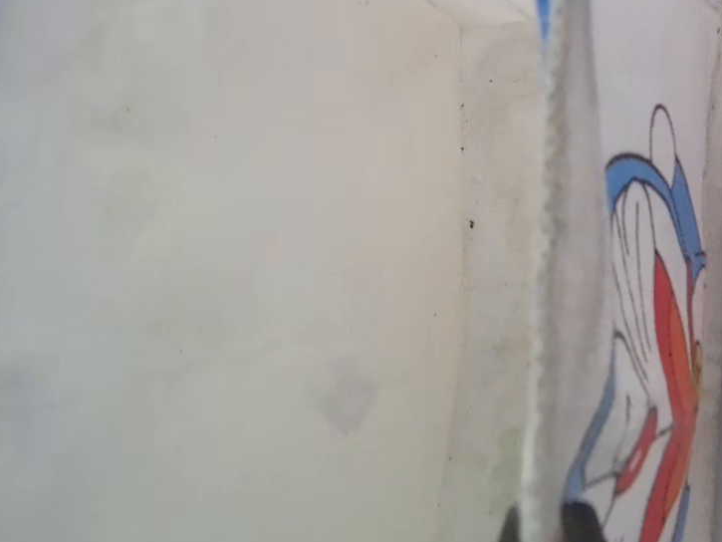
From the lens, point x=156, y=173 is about 20.9 cm away.
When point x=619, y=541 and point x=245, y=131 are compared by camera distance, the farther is point x=245, y=131.
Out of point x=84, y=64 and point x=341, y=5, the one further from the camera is point x=341, y=5.
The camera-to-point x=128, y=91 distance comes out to 19.0 cm.
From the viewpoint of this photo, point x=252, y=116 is 22.9 cm away.
